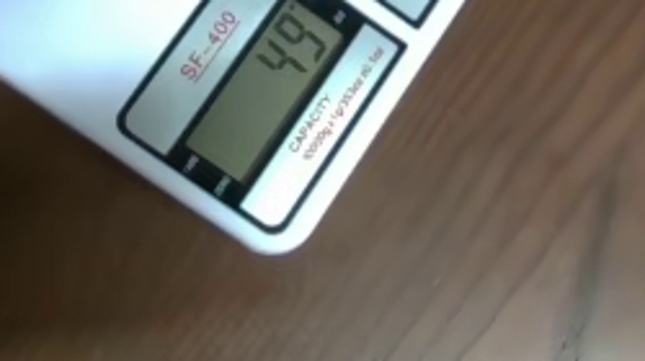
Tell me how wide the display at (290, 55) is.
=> about 1.9 cm
